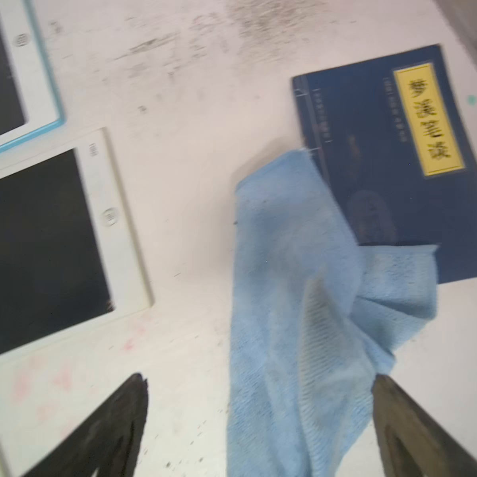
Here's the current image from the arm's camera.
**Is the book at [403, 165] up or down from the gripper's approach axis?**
Up

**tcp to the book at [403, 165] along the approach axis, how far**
Roughly 0.157 m

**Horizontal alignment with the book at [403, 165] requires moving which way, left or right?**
Right

